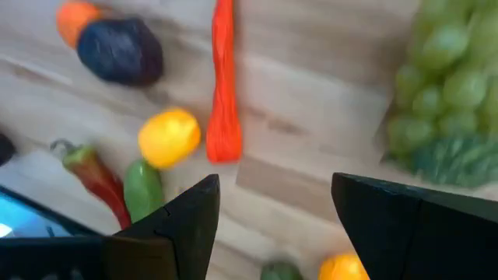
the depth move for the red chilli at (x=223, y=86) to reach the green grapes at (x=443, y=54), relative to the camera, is closer
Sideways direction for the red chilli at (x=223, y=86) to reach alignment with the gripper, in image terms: right.
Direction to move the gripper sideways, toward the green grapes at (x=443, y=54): right.
